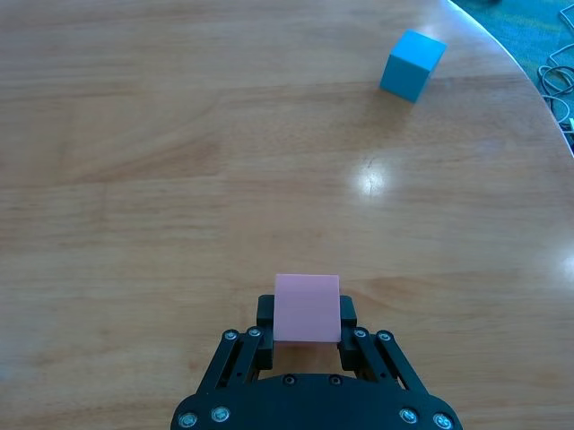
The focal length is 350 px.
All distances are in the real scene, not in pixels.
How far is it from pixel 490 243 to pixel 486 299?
36 millimetres

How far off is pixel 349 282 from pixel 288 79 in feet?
0.529

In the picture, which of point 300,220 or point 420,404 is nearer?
point 420,404

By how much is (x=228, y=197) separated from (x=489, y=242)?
0.163 m

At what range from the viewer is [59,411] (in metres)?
0.176

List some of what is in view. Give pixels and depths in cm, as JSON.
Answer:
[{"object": "pink cube", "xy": [307, 307], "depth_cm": 15.8}]

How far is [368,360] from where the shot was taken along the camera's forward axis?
13.1 cm

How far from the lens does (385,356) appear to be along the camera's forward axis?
5.45 inches

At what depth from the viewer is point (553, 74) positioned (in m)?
1.275

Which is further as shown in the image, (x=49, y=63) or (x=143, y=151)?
(x=49, y=63)

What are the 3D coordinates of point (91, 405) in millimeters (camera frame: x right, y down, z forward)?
(-97, 95, 177)

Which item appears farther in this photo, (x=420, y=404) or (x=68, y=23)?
(x=68, y=23)

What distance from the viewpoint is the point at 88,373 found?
0.183 m

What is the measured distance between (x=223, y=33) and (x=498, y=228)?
0.831 feet

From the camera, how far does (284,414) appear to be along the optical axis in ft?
0.317

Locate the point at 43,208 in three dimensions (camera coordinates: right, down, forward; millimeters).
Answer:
(-154, -7, 224)

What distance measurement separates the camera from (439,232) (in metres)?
0.215

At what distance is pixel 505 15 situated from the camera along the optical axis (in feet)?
4.633
